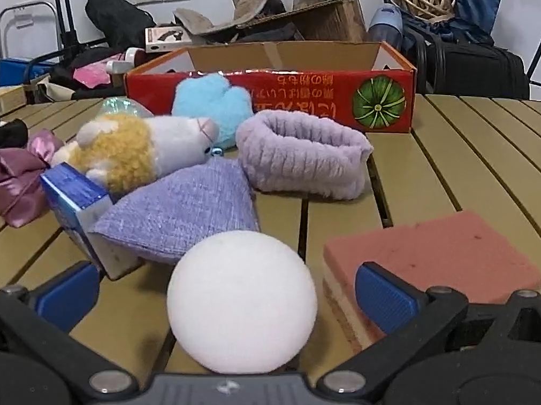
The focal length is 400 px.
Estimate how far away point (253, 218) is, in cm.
21.8
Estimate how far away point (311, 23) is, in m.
0.743
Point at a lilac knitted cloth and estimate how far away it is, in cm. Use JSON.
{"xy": [175, 213], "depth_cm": 19.9}
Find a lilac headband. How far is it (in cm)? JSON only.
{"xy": [304, 160], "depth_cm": 27.8}
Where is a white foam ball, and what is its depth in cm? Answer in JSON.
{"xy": [242, 302], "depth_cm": 13.8}
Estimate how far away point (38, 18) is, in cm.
123.0
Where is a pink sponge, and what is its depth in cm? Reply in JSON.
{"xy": [437, 262], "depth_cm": 16.7}
